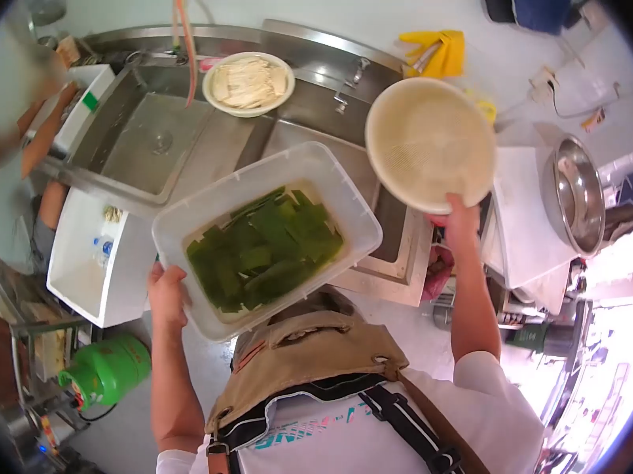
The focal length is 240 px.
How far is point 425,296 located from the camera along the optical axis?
1238 mm

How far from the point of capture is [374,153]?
45.9 cm

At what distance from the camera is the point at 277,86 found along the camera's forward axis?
55.9 cm

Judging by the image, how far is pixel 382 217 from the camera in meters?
0.832

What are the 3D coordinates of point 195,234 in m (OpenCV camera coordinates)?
(-0.263, -0.003, 0.484)

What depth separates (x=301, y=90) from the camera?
2.567ft

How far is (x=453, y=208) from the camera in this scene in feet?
1.256

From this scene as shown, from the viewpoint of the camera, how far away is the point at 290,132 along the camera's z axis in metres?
0.959

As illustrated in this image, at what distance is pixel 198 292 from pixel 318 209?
1.095ft

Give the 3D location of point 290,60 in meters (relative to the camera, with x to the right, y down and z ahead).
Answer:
(-0.079, -0.592, 0.656)

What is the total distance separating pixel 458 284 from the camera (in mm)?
375

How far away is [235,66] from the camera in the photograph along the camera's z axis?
0.533 m

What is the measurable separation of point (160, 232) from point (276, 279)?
263 millimetres

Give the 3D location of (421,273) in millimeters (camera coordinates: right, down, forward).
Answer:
(300, 106, 645)
